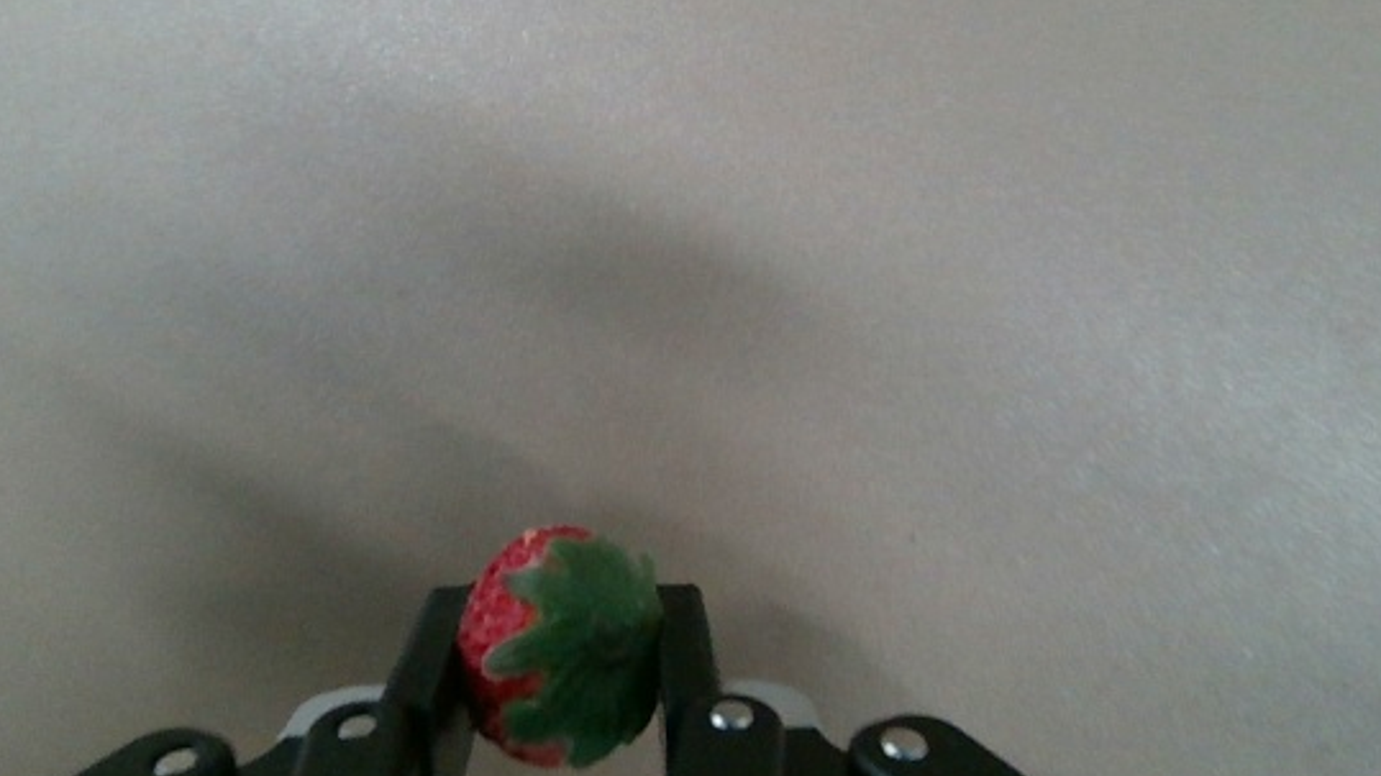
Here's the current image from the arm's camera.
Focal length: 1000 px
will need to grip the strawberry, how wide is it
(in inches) 1.1in
